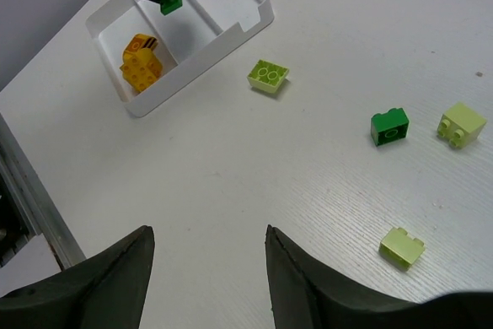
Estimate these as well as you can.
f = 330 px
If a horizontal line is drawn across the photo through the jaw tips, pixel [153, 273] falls below it.
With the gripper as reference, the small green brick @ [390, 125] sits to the right.
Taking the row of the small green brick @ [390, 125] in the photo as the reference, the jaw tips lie below it.
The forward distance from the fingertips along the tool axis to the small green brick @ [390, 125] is 7 in.
